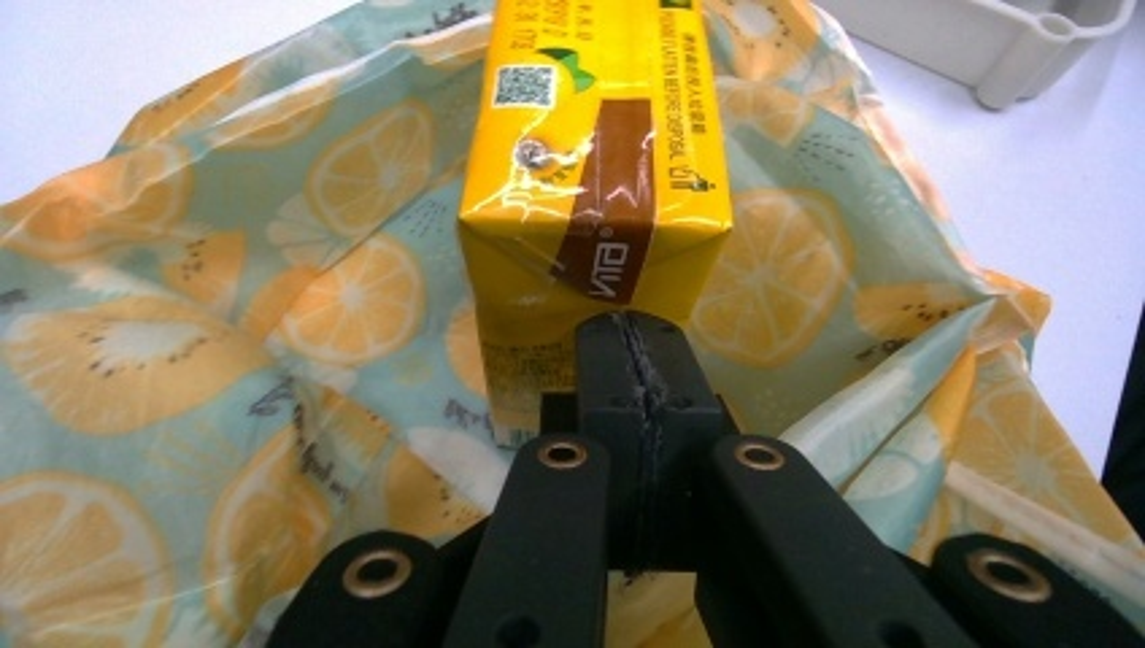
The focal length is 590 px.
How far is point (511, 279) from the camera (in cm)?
9.4
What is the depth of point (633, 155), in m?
0.088
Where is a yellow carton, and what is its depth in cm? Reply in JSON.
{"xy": [595, 203], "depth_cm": 8.4}
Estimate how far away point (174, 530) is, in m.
0.109
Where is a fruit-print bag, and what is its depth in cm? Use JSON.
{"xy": [244, 419], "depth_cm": 12.1}
